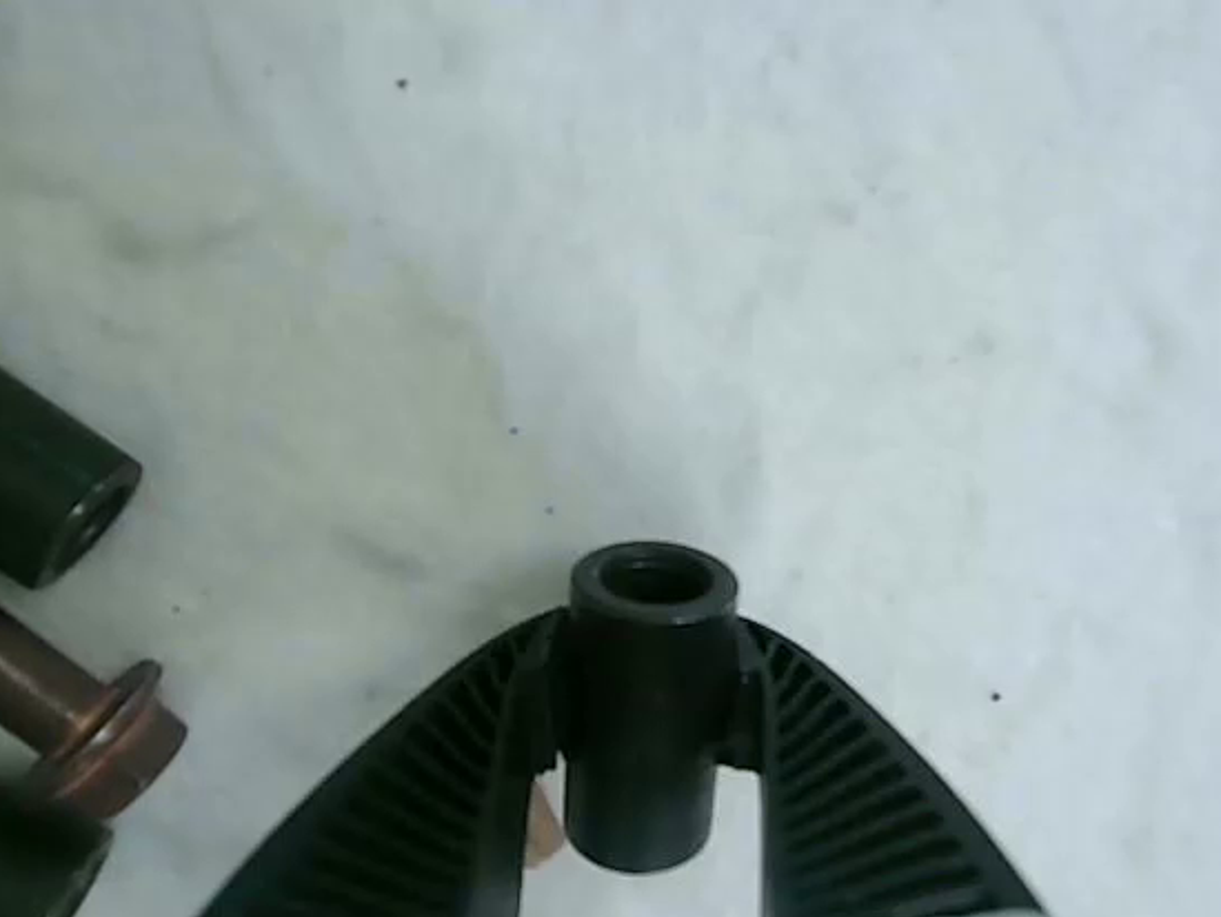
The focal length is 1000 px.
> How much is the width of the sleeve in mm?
approx. 21 mm
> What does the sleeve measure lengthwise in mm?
approx. 40 mm
